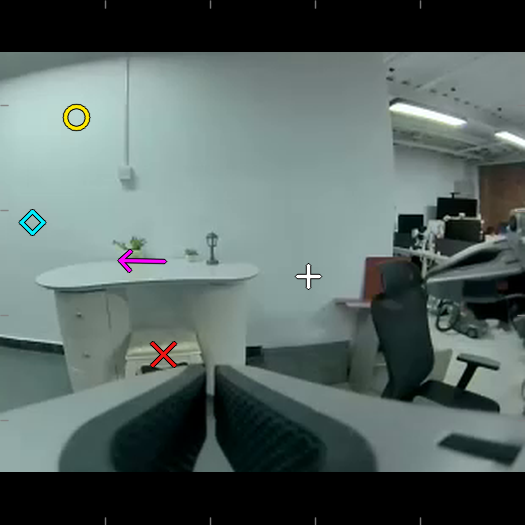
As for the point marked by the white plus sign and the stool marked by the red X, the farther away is the point marked by the white plus sign.
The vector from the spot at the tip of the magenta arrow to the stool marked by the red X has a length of 2.6 ft.
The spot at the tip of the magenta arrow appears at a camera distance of 5.2 ft.
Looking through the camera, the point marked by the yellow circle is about 4.4 ft away.
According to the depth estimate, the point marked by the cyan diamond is 4.6 ft from the camera.
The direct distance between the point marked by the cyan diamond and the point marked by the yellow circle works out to 2.8 ft.
